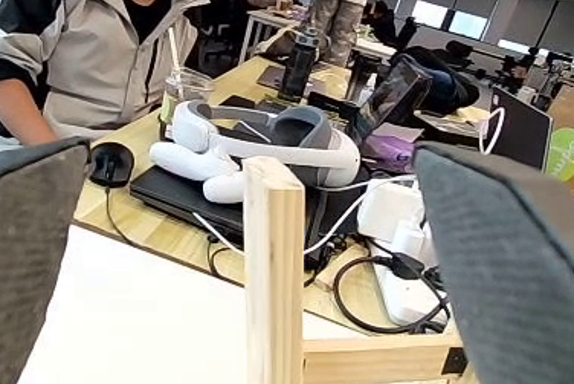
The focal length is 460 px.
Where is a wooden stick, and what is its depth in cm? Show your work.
Position in the image: (335, 364)
Edges: (382, 338), (384, 383)
Apparent size = sqrt((384 - 382)^2 + (383 - 338)^2) = 45 px
Actual size: about 2.5 cm
Distance from the camera = focal length * actual size / apparent size = 460 * 2.5 / 45 = 25.6 cm
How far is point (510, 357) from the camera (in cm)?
6.7
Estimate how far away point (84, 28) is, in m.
0.978
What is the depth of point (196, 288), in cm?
46.6
